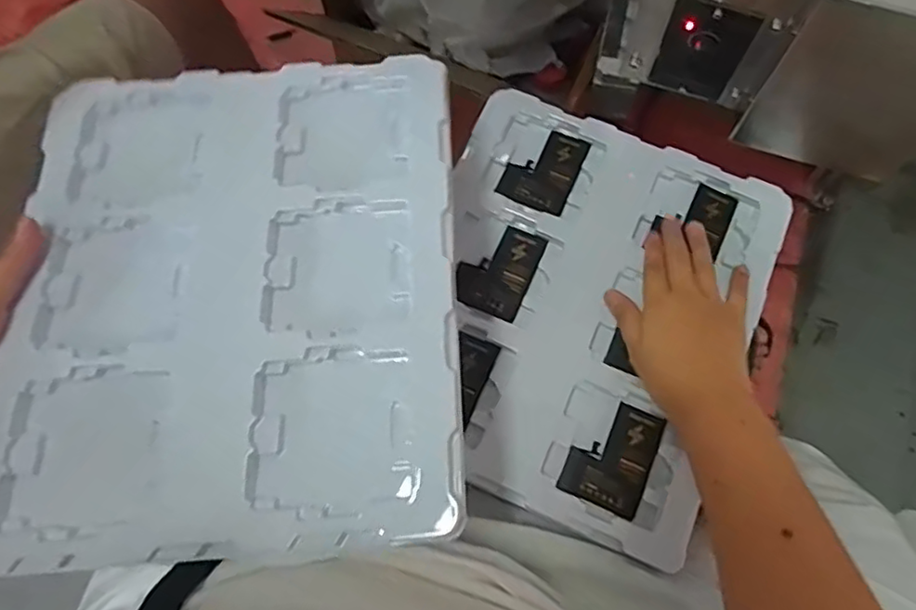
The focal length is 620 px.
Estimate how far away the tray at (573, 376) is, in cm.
49.8
